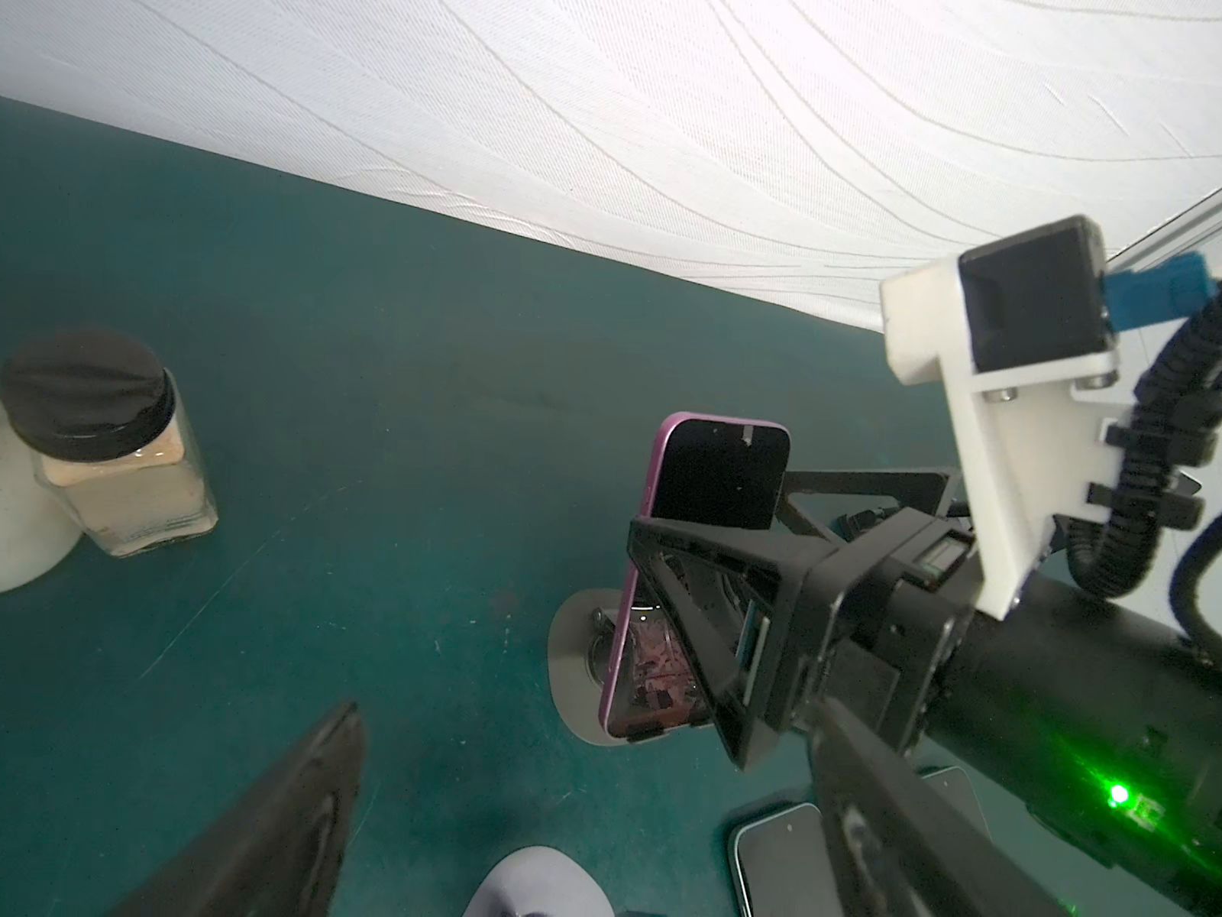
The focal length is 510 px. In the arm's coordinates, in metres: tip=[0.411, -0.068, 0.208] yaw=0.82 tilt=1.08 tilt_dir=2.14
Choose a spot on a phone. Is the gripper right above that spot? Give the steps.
Phone: pixel (717, 463)
Going straight down, the gripper lands at: (405, 767)
Error right in the image ≈ 0.089 m
Error up in the image ≈ 0.101 m
Image right, in the arm's axes = (cos(yaw), sin(yaw)) = (cos(0.82), sin(0.82)) = (0.682, 0.731)
Image up, in the arm's axes = (-sin(yaw), cos(yaw)) = (-0.731, 0.682)
Move = error right × image right + error up × image up = 0.089 × (0.682, 0.731) + 0.101 × (-0.731, 0.682) = (-0.013, 0.134) m
New position = tip + move = (0.411, -0.068) + (-0.013, 0.134) = (0.398, 0.066) m
Length of the move = √((-0.013)² + 0.134²) = 0.135 m
Lined up (within 0.02 m)? 0.135 ≥ 0.02, so no
